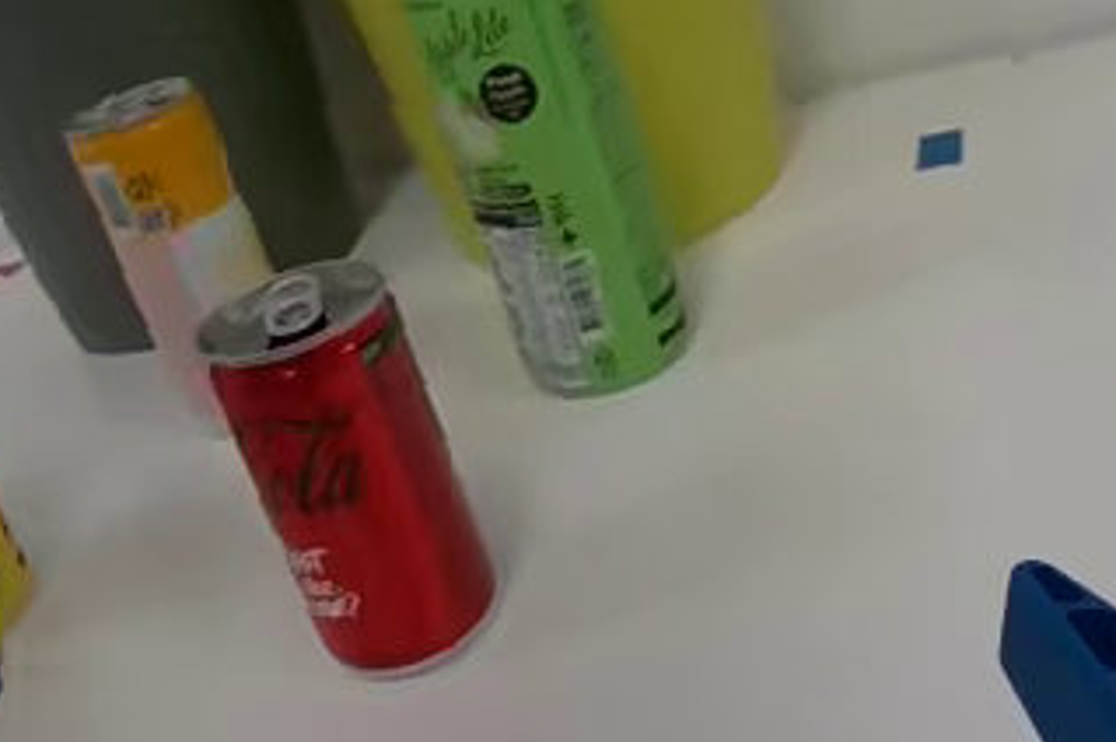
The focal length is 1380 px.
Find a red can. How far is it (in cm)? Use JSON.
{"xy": [358, 467], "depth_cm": 34.8}
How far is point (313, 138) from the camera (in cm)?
67.3
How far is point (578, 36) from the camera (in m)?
0.44
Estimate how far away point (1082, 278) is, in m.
0.46
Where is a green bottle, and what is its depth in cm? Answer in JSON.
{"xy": [537, 117], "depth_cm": 44.5}
